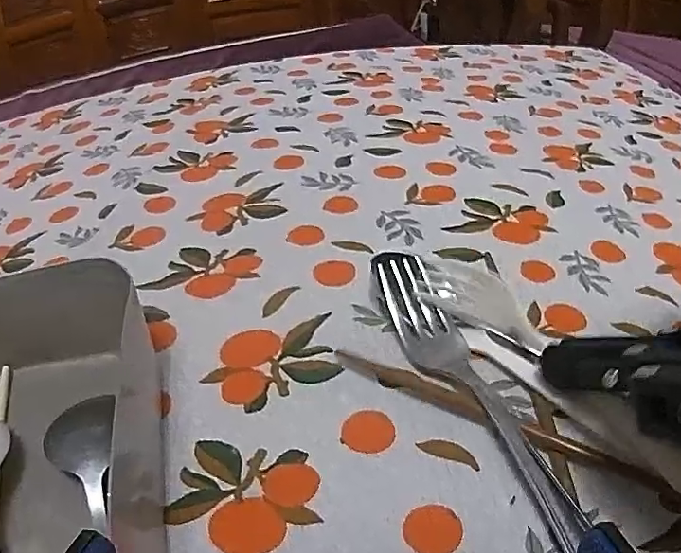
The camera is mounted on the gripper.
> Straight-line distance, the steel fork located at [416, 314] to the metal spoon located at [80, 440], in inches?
Roughly 6.0 in
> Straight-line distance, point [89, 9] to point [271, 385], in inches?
Roughly 45.6 in
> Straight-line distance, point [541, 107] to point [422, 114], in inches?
Roughly 4.5 in
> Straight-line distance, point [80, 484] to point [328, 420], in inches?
Roughly 4.0 in
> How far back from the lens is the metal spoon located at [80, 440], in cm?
Roughly 20.9 cm
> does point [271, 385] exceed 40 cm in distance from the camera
Nope
